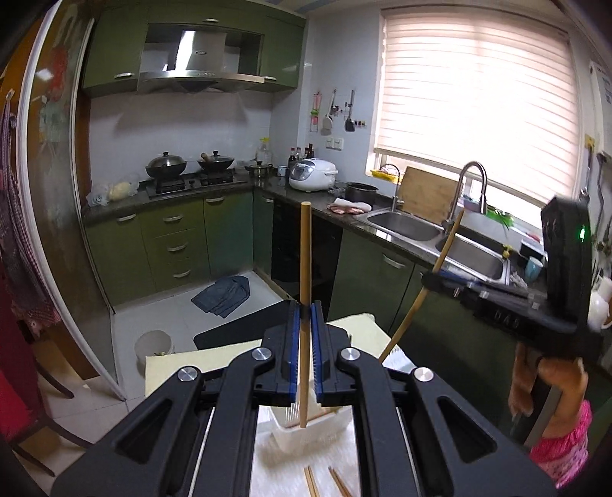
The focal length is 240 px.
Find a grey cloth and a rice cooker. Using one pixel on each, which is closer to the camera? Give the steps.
Grey cloth: at (222, 297), depth ≈ 172.2 cm
Rice cooker: at (311, 175), depth ≈ 147.7 cm
Compare the depths: 147.7 < 172.2
Closer: rice cooker
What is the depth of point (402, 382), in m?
0.070
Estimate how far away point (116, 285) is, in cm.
127.8
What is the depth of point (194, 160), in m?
1.809
